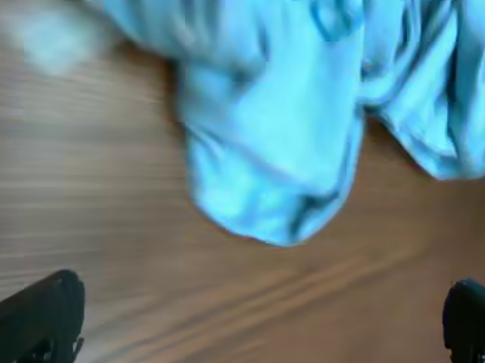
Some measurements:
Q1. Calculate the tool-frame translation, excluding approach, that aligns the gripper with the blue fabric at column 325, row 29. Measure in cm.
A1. 3.6 centimeters right, then 2.8 centimeters up

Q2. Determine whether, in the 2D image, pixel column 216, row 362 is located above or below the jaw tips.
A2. Below

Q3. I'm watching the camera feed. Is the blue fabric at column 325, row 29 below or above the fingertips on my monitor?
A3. Above

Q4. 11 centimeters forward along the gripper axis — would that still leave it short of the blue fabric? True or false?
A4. True

